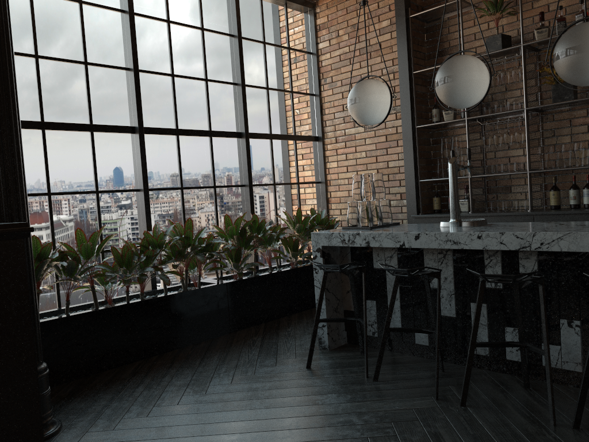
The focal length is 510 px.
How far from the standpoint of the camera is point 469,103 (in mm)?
3254

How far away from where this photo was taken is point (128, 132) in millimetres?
4504

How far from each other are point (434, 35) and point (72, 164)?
3.94 meters

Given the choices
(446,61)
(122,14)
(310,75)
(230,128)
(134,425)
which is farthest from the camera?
(310,75)

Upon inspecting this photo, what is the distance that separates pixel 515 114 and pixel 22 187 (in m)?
4.38

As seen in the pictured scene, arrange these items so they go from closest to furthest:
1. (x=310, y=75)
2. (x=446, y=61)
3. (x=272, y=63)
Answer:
1. (x=446, y=61)
2. (x=272, y=63)
3. (x=310, y=75)

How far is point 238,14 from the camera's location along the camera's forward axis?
5338 millimetres

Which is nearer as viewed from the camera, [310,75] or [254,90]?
[254,90]

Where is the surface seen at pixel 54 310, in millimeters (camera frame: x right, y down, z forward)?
(-1783, 666, 3796)

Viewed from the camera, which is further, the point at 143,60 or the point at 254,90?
the point at 254,90

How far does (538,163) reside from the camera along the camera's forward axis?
188 inches

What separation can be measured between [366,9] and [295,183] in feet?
6.88

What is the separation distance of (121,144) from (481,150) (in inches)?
141

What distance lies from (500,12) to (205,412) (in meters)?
4.59

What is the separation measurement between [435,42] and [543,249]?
3547mm

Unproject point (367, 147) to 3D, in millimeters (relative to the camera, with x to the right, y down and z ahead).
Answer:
(830, -844, 5822)

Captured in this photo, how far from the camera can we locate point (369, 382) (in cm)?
316

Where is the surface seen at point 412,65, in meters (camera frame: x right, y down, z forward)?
(1.24, -1.63, 5.37)

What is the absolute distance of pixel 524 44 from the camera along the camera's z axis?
4.57 m

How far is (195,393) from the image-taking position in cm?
317

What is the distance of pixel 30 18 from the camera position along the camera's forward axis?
13.0 feet

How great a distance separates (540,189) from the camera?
16.2ft

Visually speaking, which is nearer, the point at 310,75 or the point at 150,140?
the point at 150,140
